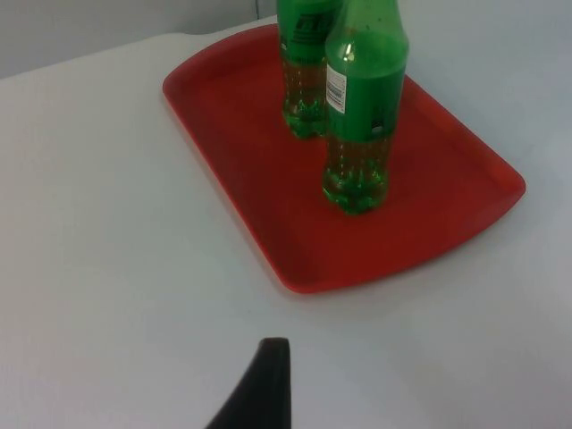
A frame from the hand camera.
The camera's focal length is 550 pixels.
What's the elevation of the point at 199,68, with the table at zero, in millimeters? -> It's 19 millimeters up.
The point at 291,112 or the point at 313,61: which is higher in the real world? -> The point at 313,61 is higher.
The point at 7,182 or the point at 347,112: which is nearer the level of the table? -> The point at 7,182 is lower.
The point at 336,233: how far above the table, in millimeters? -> Its height is 0 millimeters.
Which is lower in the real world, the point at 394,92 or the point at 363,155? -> The point at 363,155 is lower.
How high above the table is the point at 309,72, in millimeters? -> It's 86 millimeters up.
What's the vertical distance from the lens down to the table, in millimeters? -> It's 390 millimeters up.
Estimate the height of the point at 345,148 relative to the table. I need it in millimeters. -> Its height is 79 millimeters.
